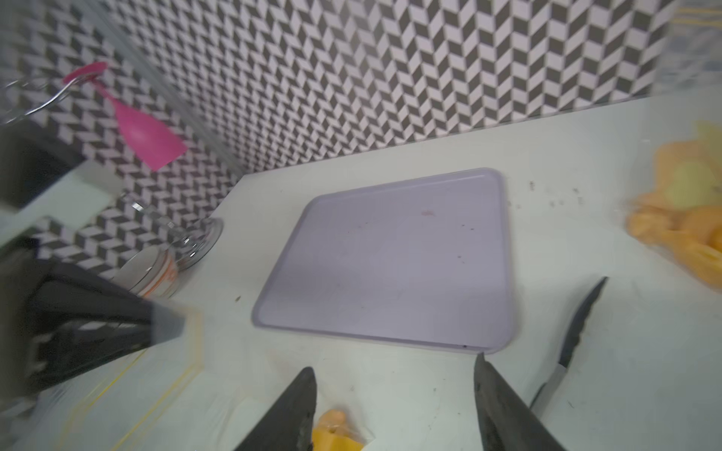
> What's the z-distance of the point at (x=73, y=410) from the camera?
41.0 cm
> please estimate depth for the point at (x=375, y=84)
50.7 cm
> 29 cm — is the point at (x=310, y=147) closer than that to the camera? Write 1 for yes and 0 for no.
0
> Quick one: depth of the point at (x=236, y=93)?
62.5 cm
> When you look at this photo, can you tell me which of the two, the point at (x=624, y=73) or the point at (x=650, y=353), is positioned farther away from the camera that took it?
the point at (x=624, y=73)
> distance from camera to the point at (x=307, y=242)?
45.4 cm
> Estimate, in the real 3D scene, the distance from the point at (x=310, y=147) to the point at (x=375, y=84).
25.3 cm
